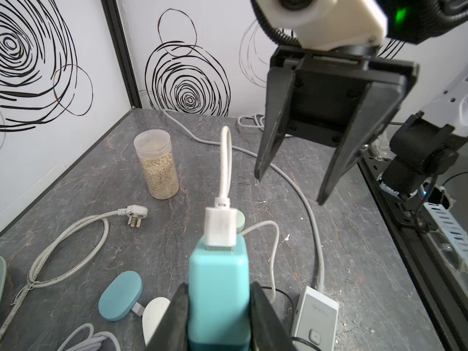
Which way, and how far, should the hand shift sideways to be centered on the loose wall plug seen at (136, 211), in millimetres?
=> Around 152 mm to the left.
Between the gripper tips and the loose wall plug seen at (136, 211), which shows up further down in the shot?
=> In the shot, the gripper tips appear further down.
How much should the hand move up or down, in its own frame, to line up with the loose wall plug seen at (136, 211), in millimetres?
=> Move 130 mm down.
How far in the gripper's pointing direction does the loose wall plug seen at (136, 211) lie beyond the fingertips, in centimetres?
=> It's 23.4 cm.
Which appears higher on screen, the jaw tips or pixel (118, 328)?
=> In the photo, the jaw tips appear higher than pixel (118, 328).
